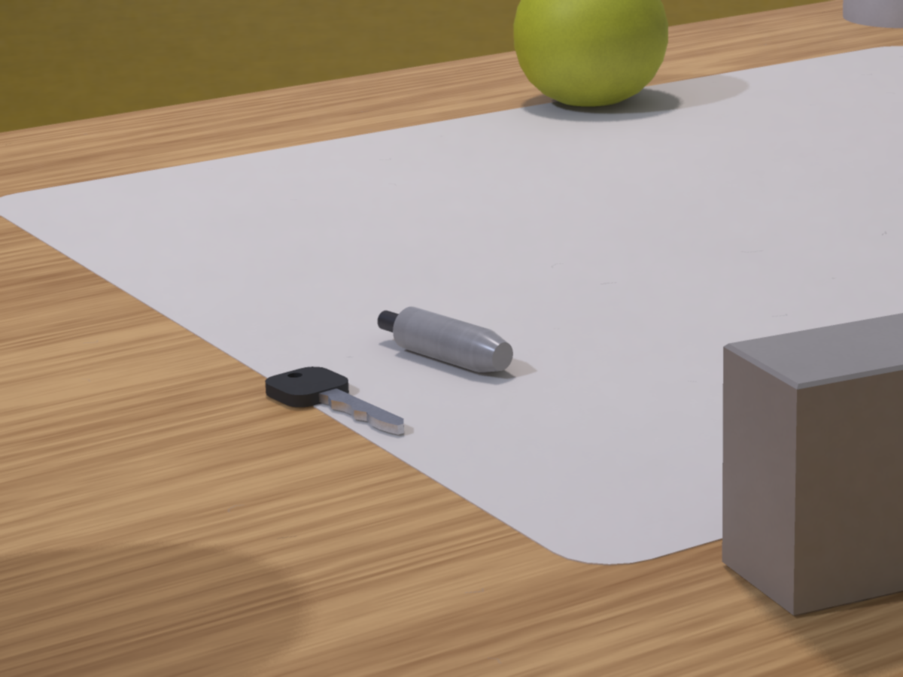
Is the key at (329, 393) out past 32 centimetres from the camera? Yes or no?

Yes.

Guess how far the plug at (448, 339) is from the lens. Report lengths in cm.

About 60.6 centimetres.

Along the viewing direction, how far away is the spot at (779, 414), in cm?

About 45.1 centimetres.

what depth is the spot at (755, 481) at
Report lengths in cm.

About 46.5 centimetres.

